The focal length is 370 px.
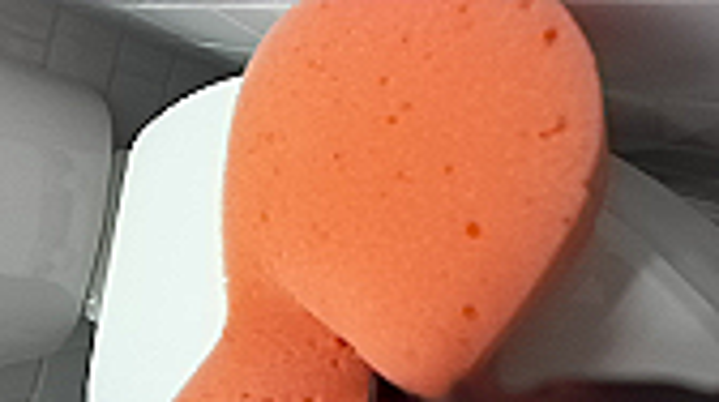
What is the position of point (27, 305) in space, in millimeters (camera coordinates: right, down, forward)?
(-362, 114, 417)

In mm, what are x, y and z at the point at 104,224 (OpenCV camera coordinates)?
(-293, 24, 447)

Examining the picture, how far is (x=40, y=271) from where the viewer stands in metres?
0.42

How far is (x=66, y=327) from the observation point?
1.494 feet

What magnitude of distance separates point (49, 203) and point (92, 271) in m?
0.09

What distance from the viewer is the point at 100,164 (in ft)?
1.45

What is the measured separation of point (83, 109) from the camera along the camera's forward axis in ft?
1.46

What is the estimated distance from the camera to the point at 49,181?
0.41 meters

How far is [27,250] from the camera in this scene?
404 mm

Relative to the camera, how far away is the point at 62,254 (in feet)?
1.39

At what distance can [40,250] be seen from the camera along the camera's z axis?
411 millimetres

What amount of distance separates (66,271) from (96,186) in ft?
0.34

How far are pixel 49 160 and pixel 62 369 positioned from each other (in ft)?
1.46

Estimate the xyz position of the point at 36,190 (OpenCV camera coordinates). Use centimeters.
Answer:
(-34.0, -1.5, 40.3)

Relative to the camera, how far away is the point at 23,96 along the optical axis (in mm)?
412
